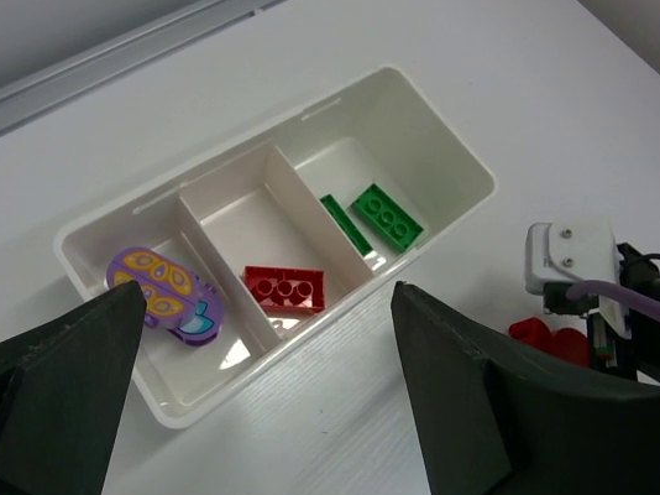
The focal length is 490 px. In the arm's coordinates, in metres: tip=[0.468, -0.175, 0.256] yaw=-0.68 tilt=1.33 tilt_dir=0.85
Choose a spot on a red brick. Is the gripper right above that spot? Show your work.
Red brick: pixel (283, 290)
Going straight down, the gripper lands at: (235, 378)
Offset right in the image ≈ 0.040 m
Offset up in the image ≈ 0.083 m
Image right, in the arm's axes = (cos(yaw), sin(yaw)) = (cos(-0.68), sin(-0.68)) = (0.778, -0.629)
Image up, in the arm's axes = (-sin(yaw), cos(yaw)) = (0.629, 0.778)
Move = offset right · image right + offset up · image up = 0.040 · (0.778, -0.629) + 0.083 · (0.629, 0.778) = (0.083, 0.039) m
New position = tip + move = (0.468, -0.175) + (0.083, 0.039) = (0.551, -0.136) m
Length of the move = √(0.083² + 0.039²) = 0.092 m
Lined up (within 0.02 m)? 0.092 ≥ 0.02, so no
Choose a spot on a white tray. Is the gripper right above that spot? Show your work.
White tray: pixel (433, 124)
Going straight down, the gripper lands at: (235, 378)
Offset right in the image ≈ 0.155 m
Offset up in the image ≈ 0.208 m
Image right, in the arm's axes = (cos(yaw), sin(yaw)) = (cos(-0.68), sin(-0.68)) = (0.778, -0.629)
Image up, in the arm's axes = (-sin(yaw), cos(yaw)) = (0.629, 0.778)
Move = offset right · image right + offset up · image up = 0.155 · (0.778, -0.629) + 0.208 · (0.629, 0.778) = (0.251, 0.064) m
New position = tip + move = (0.468, -0.175) + (0.251, 0.064) = (0.719, -0.111) m
Length of the move = √(0.251² + 0.064²) = 0.259 m
Lined up (within 0.02 m)? 0.259 ≥ 0.02, so no
